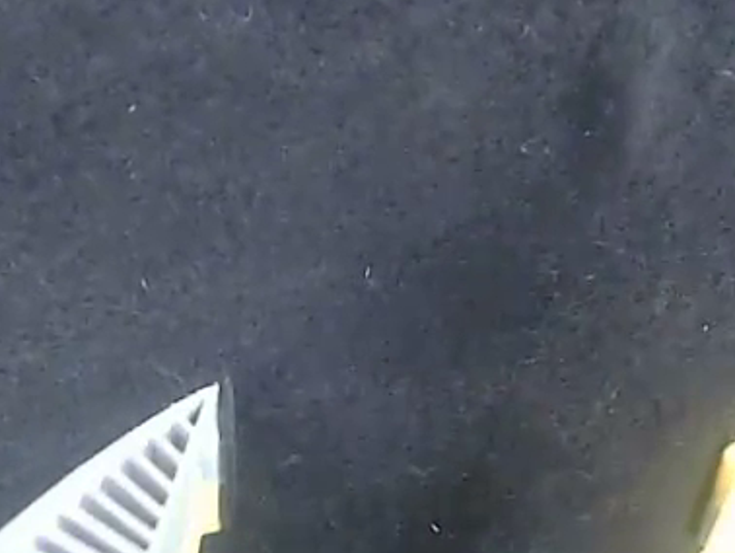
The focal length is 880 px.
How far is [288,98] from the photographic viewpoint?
13.1cm

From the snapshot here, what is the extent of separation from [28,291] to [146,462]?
0.116ft

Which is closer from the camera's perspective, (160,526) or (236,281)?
(160,526)

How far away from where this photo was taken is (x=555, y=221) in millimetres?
147

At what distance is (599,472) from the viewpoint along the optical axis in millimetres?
161

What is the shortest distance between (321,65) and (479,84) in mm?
25

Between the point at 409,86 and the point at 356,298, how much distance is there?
3.4 cm

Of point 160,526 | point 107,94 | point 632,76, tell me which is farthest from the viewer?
point 632,76

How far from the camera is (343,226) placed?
0.451ft

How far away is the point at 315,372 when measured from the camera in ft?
0.46

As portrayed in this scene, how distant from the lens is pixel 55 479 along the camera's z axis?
0.439 feet

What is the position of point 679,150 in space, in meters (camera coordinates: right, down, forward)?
(0.052, -0.021, 0.150)

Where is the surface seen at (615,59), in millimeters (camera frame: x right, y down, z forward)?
(39, -34, 143)

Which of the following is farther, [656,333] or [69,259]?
[656,333]

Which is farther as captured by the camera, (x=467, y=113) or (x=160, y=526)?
(x=467, y=113)

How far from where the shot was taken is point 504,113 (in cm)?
14.0

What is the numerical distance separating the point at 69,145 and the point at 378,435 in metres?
0.07

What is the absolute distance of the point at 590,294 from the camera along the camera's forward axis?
0.15 m

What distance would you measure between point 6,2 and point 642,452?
5.02 inches

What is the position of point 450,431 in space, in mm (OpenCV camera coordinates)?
(14, 26, 151)

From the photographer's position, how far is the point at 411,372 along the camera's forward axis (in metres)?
0.15

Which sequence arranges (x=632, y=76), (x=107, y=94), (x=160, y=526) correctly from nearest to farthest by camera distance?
(x=160, y=526), (x=107, y=94), (x=632, y=76)

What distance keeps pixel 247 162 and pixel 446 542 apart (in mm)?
75
